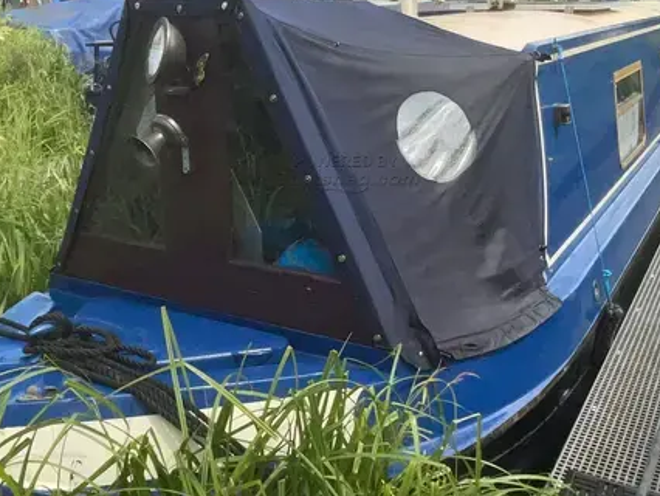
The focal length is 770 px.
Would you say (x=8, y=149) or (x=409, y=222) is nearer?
(x=409, y=222)

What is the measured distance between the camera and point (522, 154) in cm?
292

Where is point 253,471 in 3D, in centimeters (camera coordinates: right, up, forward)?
(-19, -56, 196)

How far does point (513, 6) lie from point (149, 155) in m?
3.75

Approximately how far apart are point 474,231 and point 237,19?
3.47ft

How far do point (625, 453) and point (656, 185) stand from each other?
2615 mm

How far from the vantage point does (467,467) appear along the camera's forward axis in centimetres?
238

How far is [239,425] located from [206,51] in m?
1.15

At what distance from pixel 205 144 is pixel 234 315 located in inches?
23.1

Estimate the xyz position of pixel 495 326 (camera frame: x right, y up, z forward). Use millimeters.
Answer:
(551, -260, 2559)

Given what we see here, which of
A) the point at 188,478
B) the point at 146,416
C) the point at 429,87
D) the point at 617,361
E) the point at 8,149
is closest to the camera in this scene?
the point at 188,478

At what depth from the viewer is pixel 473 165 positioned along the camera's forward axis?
266 centimetres

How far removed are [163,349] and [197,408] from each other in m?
0.49

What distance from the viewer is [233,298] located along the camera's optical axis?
2.62 metres

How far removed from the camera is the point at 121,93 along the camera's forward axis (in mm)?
2769

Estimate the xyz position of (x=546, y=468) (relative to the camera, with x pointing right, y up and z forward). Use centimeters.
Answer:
(88, -89, 313)

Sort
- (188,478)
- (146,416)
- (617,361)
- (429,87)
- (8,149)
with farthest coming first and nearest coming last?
(8,149) > (617,361) > (429,87) > (146,416) > (188,478)

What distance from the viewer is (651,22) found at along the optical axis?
5.61 meters

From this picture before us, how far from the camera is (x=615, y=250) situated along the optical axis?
379cm

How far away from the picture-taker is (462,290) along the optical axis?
8.25 feet

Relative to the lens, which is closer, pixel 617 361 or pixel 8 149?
pixel 617 361

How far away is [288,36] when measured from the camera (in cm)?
230

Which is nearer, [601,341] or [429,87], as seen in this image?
[429,87]
